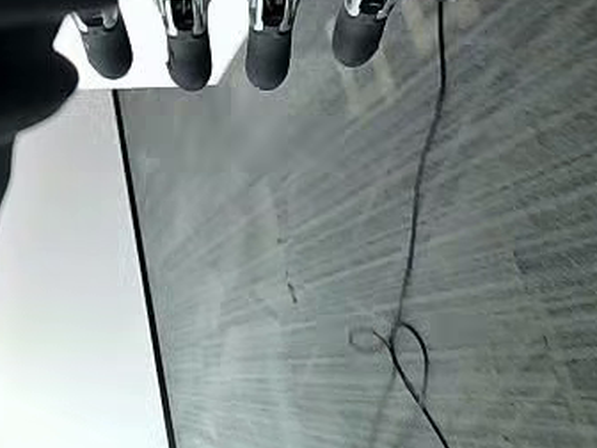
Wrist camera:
Operator: I'd like to know which is nearer the camera: the surface at x=377, y=434 or the surface at x=471, y=365. Answer in a sentence.
Robot: The surface at x=377, y=434 and the surface at x=471, y=365 differ in depth, and the closer of them is the surface at x=471, y=365.
Operator: I want to know how far the surface at x=432, y=395 is from the camera. No need to be exact. Answer in a sentence.
Robot: By my estimate, the surface at x=432, y=395 is 119 cm from the camera.
Operator: At what distance from the camera does the surface at x=331, y=272 appear? No need to be exact. Answer in a sentence.
Robot: From the lens, the surface at x=331, y=272 is about 146 cm away.
Operator: Does the surface at x=459, y=363 appear deeper in the image than the surface at x=560, y=292? (yes/no)
Robot: Yes
Operator: the depth at the surface at x=505, y=61? No need to be exact. Answer in a sentence.
Robot: Looking through the camera, the surface at x=505, y=61 is about 91 cm away.
Operator: what is distance between the surface at x=377, y=434 and the surface at x=560, y=292
No need to be exact. Answer in a sentence.
Robot: Measured point to point, the surface at x=377, y=434 and the surface at x=560, y=292 are 65 cm apart.
